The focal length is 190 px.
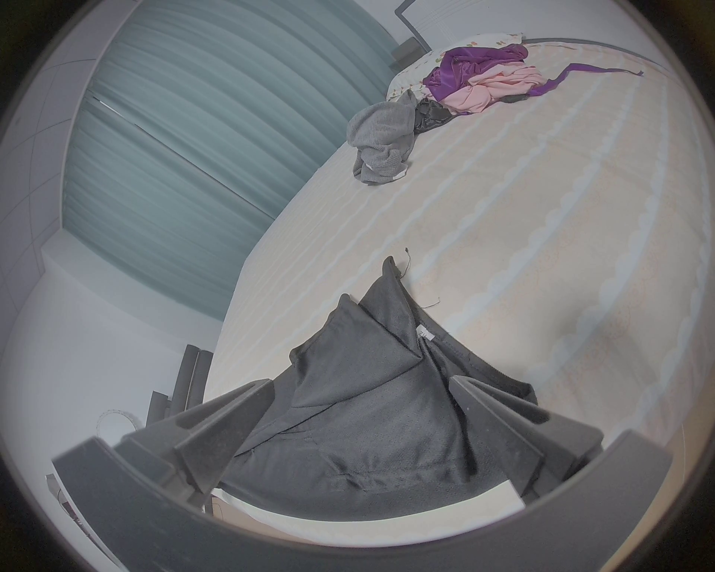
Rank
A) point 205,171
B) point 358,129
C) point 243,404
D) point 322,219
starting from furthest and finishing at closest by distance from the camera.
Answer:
1. point 205,171
2. point 322,219
3. point 358,129
4. point 243,404

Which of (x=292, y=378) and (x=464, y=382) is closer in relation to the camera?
(x=464, y=382)

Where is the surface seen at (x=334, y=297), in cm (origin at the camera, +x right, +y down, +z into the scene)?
(-3.5, 1.7, 30.2)

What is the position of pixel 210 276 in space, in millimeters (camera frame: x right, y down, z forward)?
(-1584, -103, 1784)

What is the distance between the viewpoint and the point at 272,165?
1.26m

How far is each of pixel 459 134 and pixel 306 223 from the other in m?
0.49

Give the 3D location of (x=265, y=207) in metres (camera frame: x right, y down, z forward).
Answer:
(-0.773, -0.665, 1.471)

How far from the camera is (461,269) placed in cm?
17.7

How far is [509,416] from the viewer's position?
0.05 metres

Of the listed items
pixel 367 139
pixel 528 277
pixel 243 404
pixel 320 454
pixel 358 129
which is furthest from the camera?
pixel 358 129

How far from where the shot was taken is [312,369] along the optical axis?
0.24 m

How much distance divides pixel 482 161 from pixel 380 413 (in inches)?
13.08

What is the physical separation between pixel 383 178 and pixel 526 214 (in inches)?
10.68

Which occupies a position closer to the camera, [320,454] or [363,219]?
[320,454]

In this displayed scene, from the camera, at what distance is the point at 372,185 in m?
0.40

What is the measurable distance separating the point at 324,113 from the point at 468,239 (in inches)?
60.55

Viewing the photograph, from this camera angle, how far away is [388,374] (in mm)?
162

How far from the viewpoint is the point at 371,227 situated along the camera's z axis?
32.2 centimetres

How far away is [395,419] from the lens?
0.459ft

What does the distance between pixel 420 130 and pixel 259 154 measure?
1350mm

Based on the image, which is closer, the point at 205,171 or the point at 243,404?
the point at 243,404

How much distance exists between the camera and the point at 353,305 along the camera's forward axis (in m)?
0.24

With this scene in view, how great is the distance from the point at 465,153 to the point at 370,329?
0.983ft
